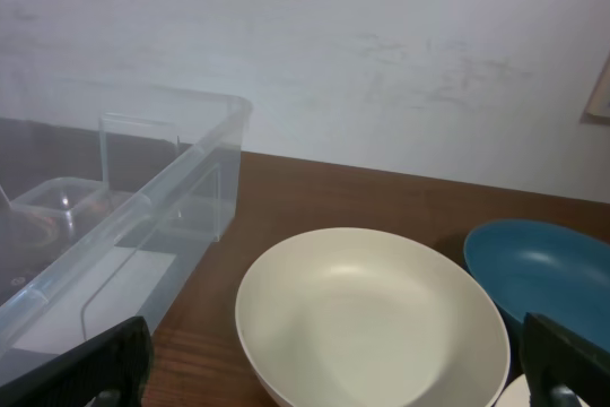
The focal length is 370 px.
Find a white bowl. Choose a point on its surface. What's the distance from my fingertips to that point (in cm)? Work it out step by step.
Where the fingertips would meet: pixel (326, 337), depth ≈ 9.5 cm
White bowl: pixel (369, 326), depth ≈ 32.2 cm
Forward = object depth − fingertip depth = 32.2 − 9.5 = 22.7 cm
Right of the fingertips ≈ 3.7 cm
Down from the fingertips ≈ 7.4 cm
Straight-line distance = √(forward² + right² + down²) = √(22.7² + 3.7² + 7.4²) = 24.2 cm
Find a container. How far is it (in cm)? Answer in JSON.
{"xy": [106, 159], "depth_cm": 45.2}
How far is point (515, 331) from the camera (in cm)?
30.2
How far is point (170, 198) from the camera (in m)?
0.248
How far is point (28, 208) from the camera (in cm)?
40.2
